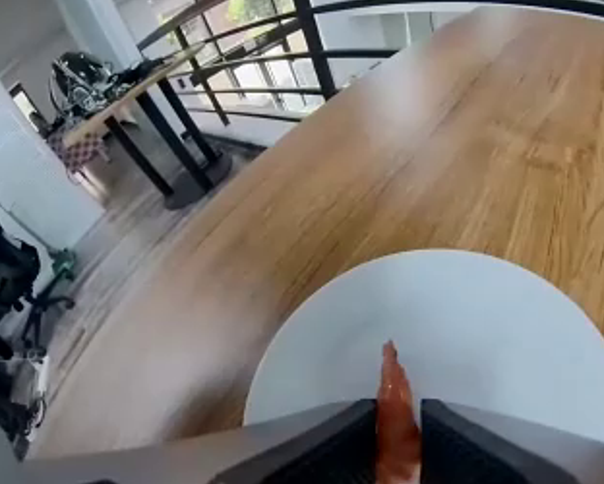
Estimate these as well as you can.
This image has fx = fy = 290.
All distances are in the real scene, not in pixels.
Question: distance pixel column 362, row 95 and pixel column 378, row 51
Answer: Looks like 805 millimetres.

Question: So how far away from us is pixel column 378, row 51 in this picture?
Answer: Approximately 912 millimetres.

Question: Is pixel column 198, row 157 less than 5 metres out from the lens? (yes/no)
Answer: yes

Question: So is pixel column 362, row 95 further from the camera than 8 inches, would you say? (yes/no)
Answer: yes

